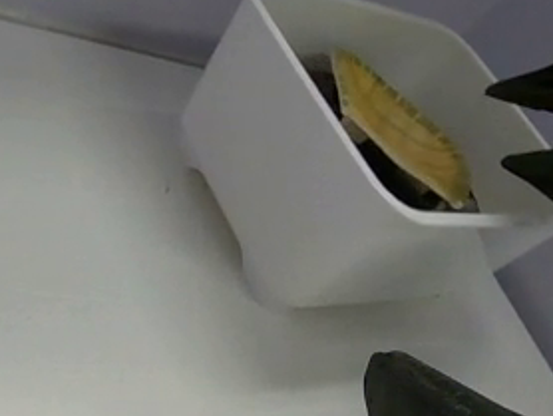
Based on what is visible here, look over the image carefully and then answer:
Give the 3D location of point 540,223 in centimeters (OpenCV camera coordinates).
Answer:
(21.6, 1.5, 68.4)

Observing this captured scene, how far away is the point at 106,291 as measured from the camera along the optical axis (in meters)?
0.57

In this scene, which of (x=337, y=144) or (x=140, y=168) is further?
(x=140, y=168)

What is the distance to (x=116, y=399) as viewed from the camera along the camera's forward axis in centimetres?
51.0

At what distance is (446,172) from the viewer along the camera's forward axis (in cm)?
73.2

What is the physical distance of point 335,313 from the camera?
0.72m

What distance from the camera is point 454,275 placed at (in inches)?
29.61

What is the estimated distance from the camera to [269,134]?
630mm

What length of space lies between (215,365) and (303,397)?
0.274 ft

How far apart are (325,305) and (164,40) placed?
34.3cm

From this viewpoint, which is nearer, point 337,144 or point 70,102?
point 337,144

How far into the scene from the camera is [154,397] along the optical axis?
0.53 meters

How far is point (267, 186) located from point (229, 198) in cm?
5.4

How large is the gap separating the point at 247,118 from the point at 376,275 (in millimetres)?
167

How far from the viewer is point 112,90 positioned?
0.74 meters

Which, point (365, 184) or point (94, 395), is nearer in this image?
point (94, 395)

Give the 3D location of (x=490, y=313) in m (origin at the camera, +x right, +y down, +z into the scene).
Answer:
(0.235, 0.119, 0.899)

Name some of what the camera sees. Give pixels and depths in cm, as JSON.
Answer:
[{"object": "bin", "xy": [307, 194], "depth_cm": 60.3}]
